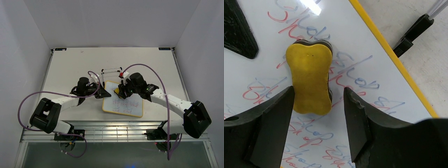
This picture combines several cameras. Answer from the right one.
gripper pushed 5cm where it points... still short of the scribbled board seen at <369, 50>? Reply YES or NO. NO
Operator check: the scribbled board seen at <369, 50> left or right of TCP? right
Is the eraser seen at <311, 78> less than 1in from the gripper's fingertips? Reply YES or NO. YES
